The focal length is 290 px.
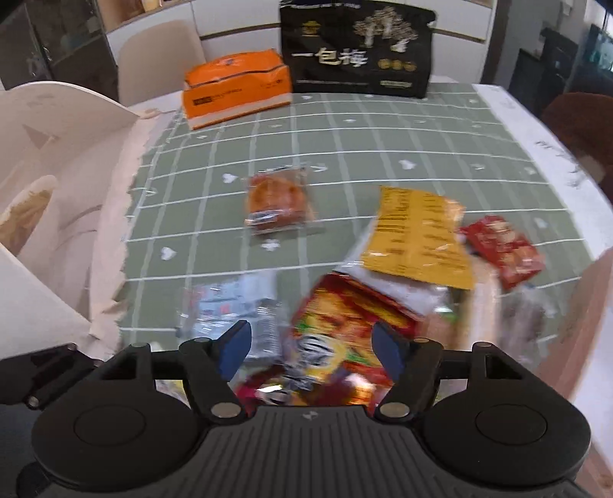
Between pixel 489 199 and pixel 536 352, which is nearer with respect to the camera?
pixel 536 352

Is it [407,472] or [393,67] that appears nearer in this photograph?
[407,472]

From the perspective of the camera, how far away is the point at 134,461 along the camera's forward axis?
0.113 ft

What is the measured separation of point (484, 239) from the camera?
21.9cm

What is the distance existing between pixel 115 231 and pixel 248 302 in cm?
19.3

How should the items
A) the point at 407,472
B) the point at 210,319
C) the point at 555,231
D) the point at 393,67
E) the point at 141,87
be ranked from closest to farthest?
1. the point at 407,472
2. the point at 210,319
3. the point at 555,231
4. the point at 393,67
5. the point at 141,87

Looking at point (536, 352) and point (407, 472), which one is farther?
point (536, 352)

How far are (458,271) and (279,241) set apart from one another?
149 mm

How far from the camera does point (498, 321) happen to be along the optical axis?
0.198 meters

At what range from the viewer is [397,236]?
0.197 metres

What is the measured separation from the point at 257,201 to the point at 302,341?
0.131 metres

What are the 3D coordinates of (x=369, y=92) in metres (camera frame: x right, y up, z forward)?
(0.094, 0.266, 0.394)

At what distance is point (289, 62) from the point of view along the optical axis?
14.36 inches

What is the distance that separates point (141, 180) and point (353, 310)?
0.301m

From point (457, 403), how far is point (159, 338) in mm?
219

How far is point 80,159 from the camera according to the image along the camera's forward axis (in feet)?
1.201

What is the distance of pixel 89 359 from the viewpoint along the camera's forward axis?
0.495 ft

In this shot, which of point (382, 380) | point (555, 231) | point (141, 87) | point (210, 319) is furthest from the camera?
point (141, 87)

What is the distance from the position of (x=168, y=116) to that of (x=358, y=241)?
405 mm

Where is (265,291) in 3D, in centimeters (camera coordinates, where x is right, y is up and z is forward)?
(-3.4, -2.4, 21.0)

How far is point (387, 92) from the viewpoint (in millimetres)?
390

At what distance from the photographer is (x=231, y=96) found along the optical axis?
0.338 meters

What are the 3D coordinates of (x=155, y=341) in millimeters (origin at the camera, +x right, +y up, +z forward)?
(-127, -68, 202)
